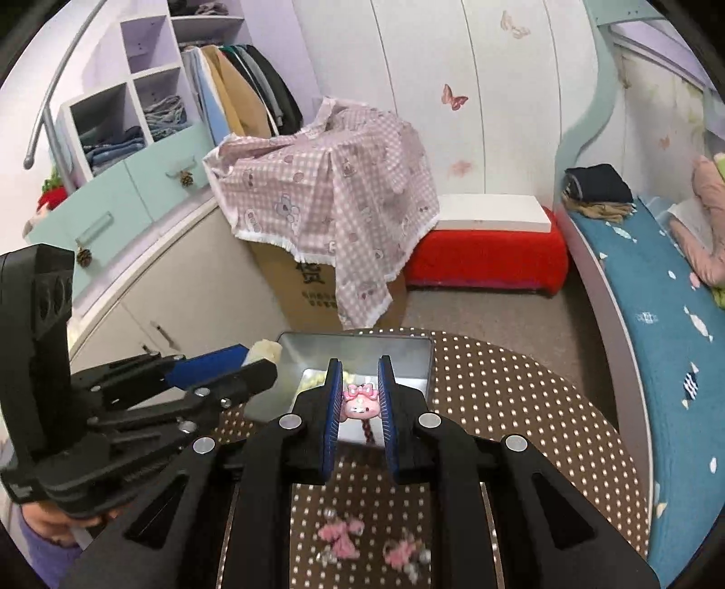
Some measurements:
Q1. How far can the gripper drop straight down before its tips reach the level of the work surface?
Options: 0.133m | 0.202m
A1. 0.133m

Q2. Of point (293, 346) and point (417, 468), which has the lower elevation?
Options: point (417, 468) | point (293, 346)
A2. point (293, 346)

